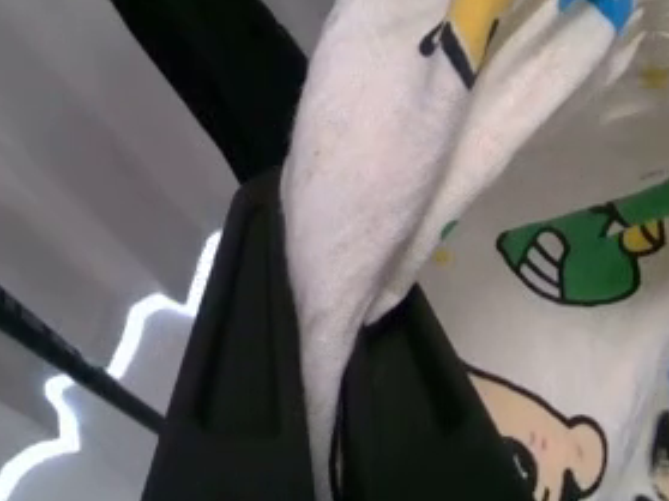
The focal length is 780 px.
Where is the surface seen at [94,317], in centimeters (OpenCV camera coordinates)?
(-47.1, 13.2, 147.8)

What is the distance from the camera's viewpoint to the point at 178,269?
1578mm

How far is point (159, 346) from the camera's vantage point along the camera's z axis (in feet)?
4.82

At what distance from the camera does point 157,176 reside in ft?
4.71

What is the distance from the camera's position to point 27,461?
56.63 inches

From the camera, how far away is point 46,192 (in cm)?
127.9

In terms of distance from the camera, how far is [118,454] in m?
1.40

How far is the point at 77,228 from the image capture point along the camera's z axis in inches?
53.57

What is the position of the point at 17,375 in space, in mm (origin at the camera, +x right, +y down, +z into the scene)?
(-602, 239, 1416)

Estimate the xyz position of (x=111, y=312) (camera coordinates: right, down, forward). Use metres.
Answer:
(-0.445, 0.125, 1.503)

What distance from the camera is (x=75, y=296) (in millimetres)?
1431

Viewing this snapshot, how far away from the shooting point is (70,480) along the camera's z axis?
1394 mm
